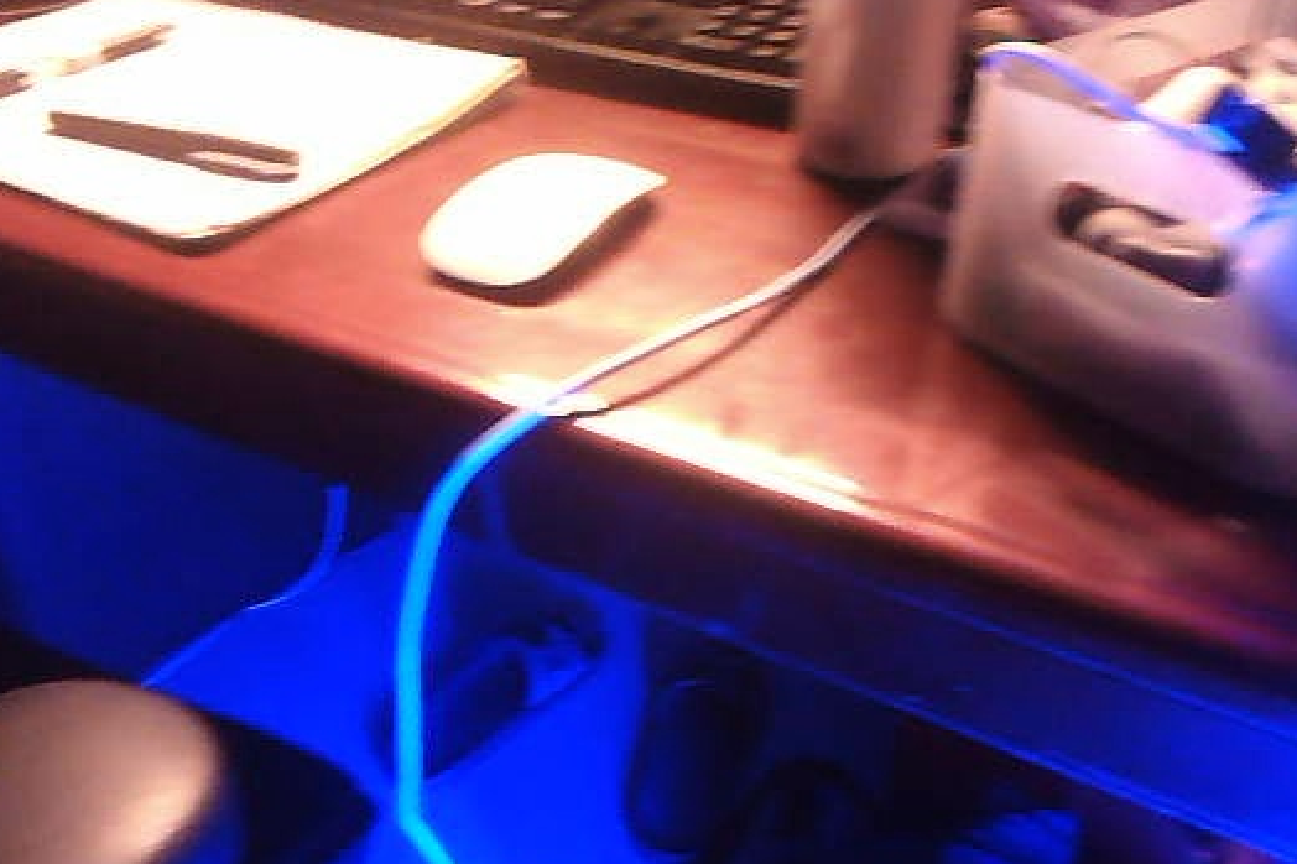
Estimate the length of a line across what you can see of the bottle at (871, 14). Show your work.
Physical size ≈ 6.3 cm
Endpoints: (809, 10), (962, 22)
Size in the image = sqrt((962 - 809)^2 + (22 - 10)^2) = 153 px
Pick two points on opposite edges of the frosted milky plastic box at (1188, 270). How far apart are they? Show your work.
Physical size ≈ 8.2 cm
Endpoints: (1146, 434), (1218, 156)
Size in the image = sqrt((1218 - 1146)^2 + (434 - 156)^2) = 287 px
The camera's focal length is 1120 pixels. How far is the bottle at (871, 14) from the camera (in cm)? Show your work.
Depth = focal length * physical size / size in the image = 1120 * 6.3 / 153 = 46.1 cm
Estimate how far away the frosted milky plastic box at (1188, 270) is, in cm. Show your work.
Depth = focal length * physical size / size in the image = 1120 * 8.2 / 287 = 32.0 cm
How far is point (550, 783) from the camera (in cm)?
119.4
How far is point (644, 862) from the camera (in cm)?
111.8
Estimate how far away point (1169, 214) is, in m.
0.30
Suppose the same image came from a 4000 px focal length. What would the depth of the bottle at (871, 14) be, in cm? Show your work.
Depth = focal length * physical size / size in the image = 4000 * 6.3 / 153 = 164.7 cm
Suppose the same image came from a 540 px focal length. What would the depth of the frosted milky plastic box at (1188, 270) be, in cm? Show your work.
Depth = focal length * physical size / size in the image = 540 * 8.2 / 287 = 15.4 cm
